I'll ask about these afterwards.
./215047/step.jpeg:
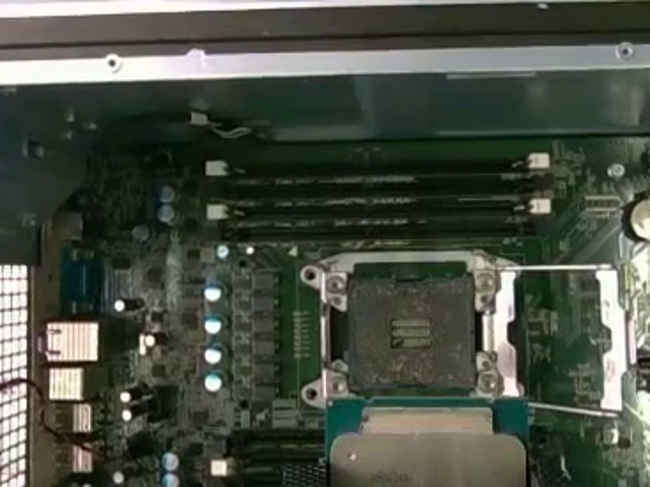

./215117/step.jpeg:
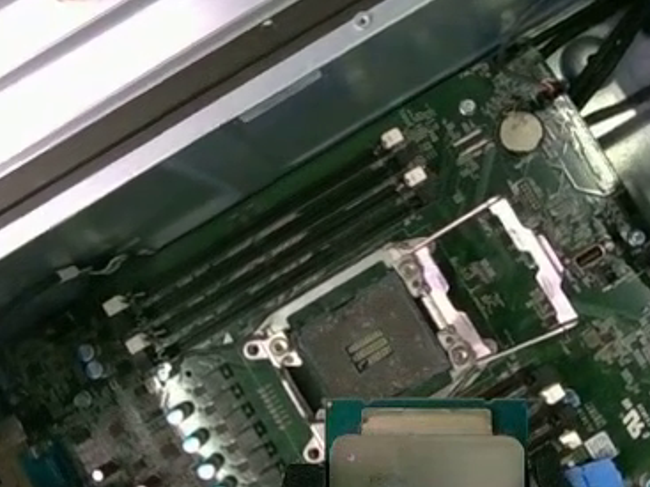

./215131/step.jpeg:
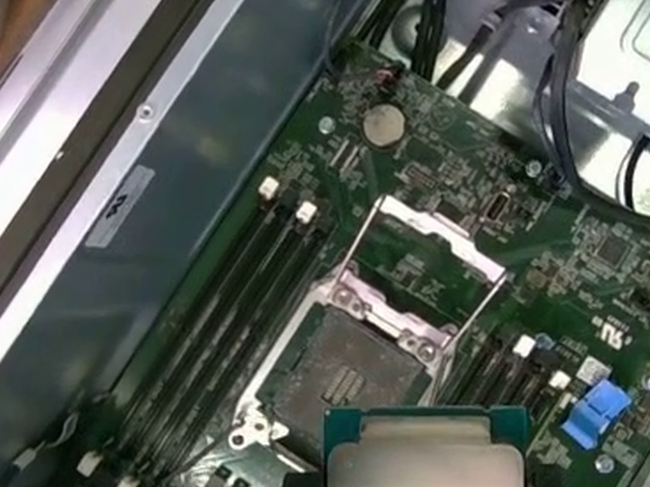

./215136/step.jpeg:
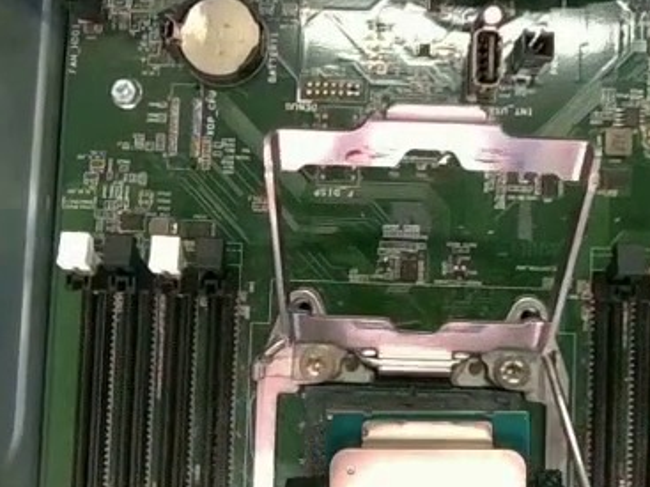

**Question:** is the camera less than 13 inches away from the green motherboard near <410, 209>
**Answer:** yes

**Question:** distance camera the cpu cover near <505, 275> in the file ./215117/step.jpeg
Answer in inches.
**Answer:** 12.8

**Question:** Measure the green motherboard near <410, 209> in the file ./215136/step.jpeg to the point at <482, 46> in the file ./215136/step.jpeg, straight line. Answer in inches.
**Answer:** 1.7

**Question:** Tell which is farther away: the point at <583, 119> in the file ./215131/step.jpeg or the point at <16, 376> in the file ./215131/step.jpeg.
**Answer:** point at <583, 119> in the file ./215131/step.jpeg

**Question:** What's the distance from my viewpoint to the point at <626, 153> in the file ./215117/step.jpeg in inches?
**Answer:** 13.2

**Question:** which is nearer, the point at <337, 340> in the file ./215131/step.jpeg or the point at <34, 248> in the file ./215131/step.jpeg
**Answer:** point at <34, 248> in the file ./215131/step.jpeg

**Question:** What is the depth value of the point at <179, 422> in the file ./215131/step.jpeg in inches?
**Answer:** 13.2

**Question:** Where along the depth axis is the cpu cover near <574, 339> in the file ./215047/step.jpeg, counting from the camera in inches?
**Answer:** 12.6

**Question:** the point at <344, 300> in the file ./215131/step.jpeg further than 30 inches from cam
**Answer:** no

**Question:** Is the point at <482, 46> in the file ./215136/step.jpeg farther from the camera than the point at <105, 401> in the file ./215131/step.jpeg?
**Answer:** no

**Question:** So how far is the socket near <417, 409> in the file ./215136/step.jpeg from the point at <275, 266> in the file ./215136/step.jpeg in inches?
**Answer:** 1.9

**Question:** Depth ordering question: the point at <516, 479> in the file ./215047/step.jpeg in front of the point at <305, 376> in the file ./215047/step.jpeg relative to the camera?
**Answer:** yes

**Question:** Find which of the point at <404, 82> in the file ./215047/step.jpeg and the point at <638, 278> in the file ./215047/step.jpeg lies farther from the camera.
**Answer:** point at <638, 278> in the file ./215047/step.jpeg

